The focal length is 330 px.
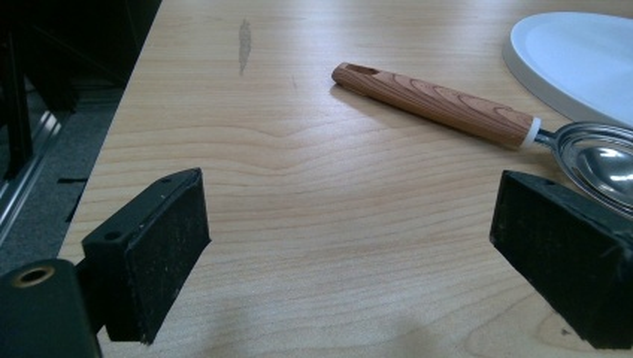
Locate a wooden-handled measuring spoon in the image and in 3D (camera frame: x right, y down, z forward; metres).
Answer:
(439, 105), at (0.070, -0.042, 0.184)

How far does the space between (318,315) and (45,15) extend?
49.69 inches

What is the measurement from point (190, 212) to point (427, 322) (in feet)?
0.30

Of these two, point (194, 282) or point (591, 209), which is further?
point (194, 282)

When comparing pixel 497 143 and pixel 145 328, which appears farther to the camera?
pixel 497 143

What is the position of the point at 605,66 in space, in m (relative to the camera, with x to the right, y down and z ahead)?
(0.217, -0.085, 0.242)

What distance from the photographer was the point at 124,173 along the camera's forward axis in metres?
0.15

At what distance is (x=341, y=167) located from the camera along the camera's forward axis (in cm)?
16.6

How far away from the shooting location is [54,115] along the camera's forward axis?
1.11 m

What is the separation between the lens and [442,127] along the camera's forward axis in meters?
0.19

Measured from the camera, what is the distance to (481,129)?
177mm

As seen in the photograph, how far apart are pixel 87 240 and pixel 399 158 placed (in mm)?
144

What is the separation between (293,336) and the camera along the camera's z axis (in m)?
0.11

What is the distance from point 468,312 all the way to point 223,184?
0.381ft

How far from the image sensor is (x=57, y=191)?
940 millimetres

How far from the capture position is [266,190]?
0.15 m

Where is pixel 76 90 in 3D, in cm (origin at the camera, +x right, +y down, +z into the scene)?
(-87.7, -32.6, 117.6)

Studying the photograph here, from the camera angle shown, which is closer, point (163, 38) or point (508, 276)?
point (508, 276)
